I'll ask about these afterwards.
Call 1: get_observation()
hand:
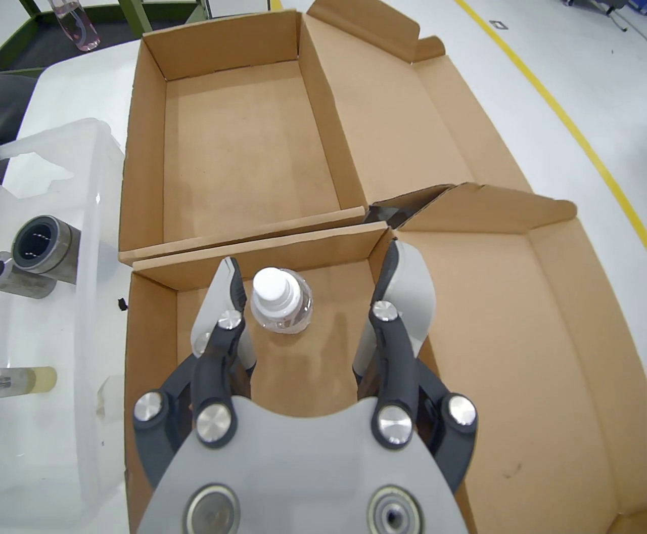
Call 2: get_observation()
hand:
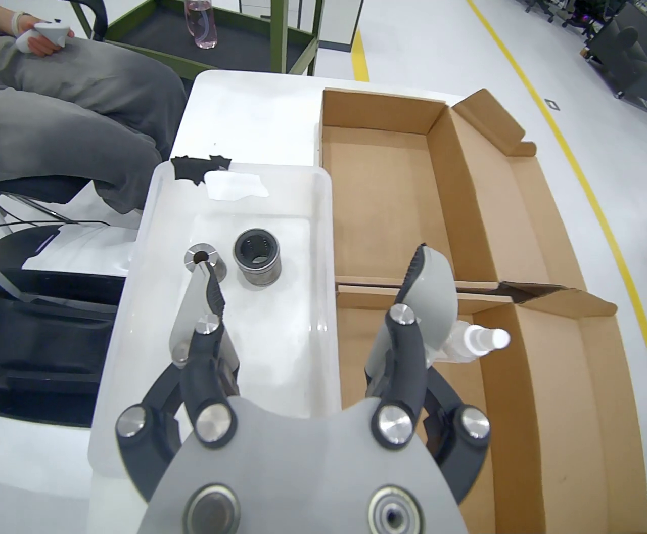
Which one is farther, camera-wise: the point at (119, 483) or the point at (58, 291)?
The point at (58, 291)
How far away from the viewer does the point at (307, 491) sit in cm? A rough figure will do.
5 centimeters
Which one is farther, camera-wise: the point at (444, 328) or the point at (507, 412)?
The point at (507, 412)
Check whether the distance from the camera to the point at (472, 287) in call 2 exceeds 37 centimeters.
No
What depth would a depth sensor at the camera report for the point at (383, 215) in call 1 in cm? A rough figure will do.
20 centimeters
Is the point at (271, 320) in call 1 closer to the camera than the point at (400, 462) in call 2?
No
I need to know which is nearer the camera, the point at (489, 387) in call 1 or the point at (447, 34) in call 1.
The point at (489, 387) in call 1
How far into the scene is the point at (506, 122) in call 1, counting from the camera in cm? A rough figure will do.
117 centimeters
